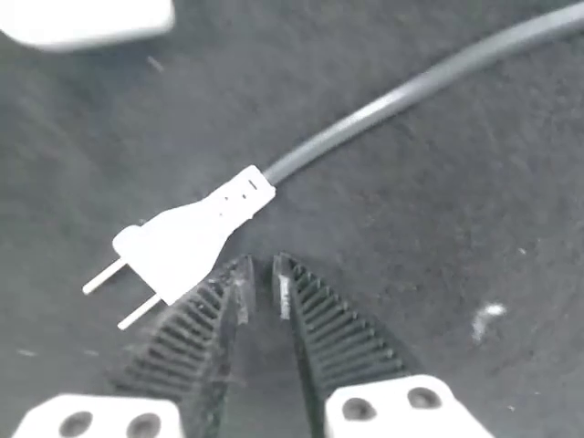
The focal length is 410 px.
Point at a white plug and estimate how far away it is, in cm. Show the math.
Position in the image: (173, 251)
Opposite edges: (158, 214), (206, 275)
Size in the image = sqrt((206 - 158)^2 + (275 - 214)^2) = 78 px
Actual size: about 2.1 cm
Depth = focal length * actual size / size in the image = 410 * 2.1 / 78 = 11.0 cm
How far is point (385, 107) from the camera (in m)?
0.11
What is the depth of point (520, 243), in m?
0.14
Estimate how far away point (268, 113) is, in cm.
10.6
